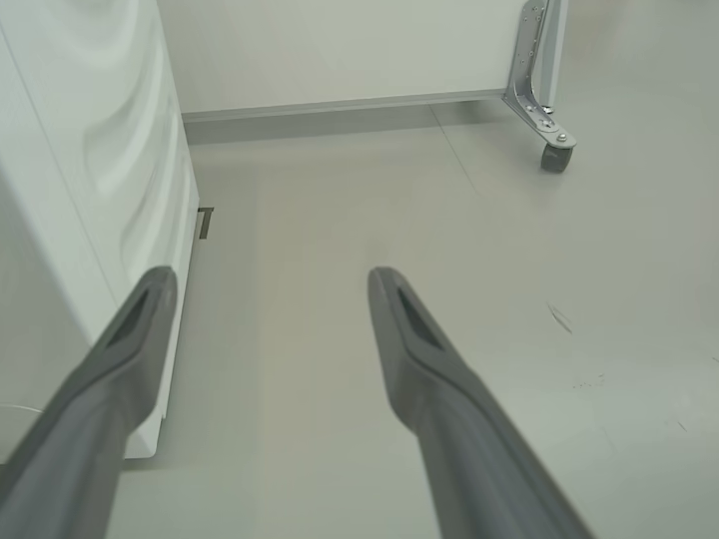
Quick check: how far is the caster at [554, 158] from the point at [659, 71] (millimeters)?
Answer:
around 573 mm
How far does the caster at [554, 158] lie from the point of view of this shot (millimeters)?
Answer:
around 876 mm
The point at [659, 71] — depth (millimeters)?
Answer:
around 1247 mm
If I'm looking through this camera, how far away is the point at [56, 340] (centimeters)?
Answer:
around 29.8 cm
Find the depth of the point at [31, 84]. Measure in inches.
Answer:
around 9.8 in
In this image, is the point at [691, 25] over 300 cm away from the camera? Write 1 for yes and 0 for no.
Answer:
0
